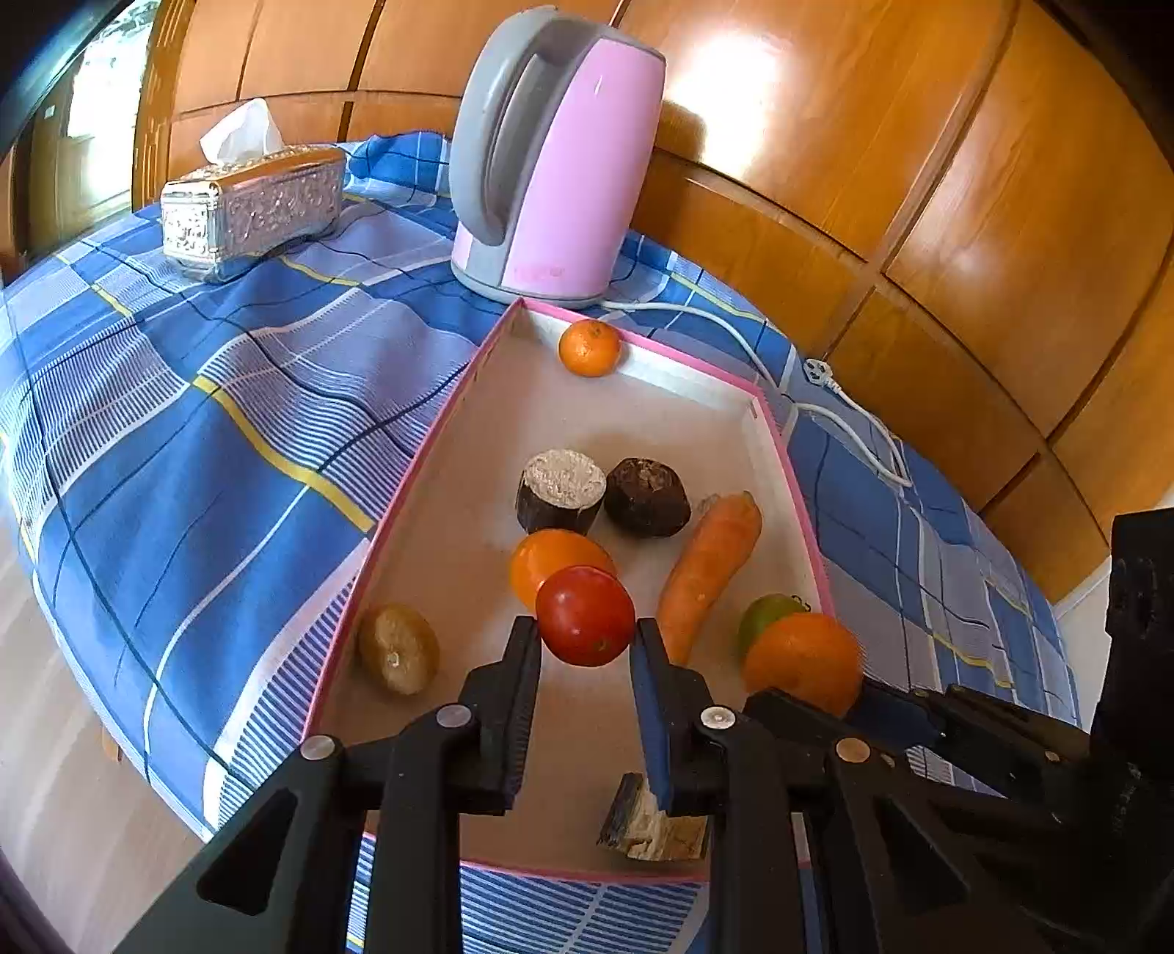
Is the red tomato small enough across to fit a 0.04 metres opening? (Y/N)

Y.

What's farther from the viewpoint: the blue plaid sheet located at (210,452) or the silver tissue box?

The silver tissue box.

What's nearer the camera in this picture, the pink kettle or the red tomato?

The red tomato.

